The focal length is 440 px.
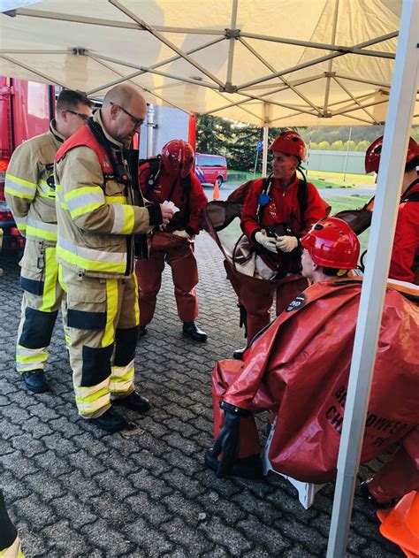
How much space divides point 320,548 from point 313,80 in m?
3.97

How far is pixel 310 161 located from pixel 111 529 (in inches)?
707

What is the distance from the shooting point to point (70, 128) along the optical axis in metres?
3.14

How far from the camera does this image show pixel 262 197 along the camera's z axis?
11.7ft

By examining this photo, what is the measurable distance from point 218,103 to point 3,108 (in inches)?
101

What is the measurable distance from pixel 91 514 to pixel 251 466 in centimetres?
86

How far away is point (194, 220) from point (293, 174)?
1061 mm

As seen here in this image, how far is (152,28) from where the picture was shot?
9.87 feet

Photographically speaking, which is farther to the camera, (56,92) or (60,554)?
(56,92)

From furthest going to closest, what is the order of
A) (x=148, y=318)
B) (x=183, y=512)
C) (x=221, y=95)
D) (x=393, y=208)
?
(x=221, y=95), (x=148, y=318), (x=183, y=512), (x=393, y=208)

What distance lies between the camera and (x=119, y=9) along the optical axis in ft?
9.06

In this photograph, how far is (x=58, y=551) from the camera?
1.89m

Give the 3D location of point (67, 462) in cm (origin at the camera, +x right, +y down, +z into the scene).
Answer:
(-80, 103, 246)

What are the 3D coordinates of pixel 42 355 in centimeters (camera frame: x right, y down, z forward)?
(-124, 56, 325)

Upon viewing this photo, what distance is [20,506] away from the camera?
2123 millimetres

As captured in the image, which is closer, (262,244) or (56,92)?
(262,244)

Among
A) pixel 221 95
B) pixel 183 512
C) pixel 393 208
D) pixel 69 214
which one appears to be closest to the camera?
pixel 393 208

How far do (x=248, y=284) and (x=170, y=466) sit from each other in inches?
62.9

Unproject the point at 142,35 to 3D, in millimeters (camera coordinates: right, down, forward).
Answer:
(-532, -1938, 3490)

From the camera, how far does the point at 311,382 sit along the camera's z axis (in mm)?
1841

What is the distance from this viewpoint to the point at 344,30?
11.3 ft

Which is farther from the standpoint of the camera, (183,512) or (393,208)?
(183,512)

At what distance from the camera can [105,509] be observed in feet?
7.01
